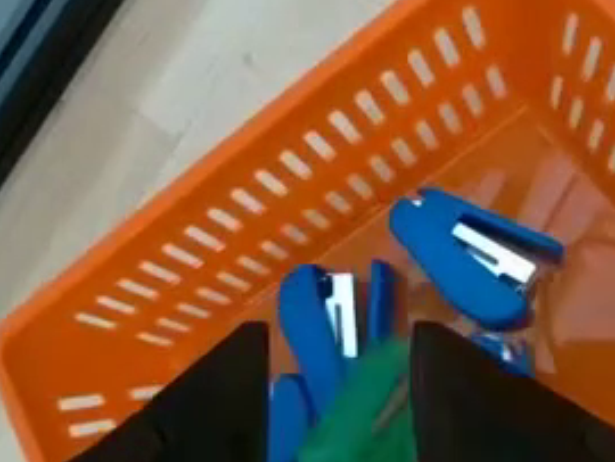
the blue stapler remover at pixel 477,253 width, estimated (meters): 0.023
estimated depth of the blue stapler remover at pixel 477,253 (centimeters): 17.3
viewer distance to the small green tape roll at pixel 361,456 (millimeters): 168
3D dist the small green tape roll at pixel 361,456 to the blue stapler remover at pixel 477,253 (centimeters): 5.4
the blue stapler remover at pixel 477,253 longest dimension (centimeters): 3.6
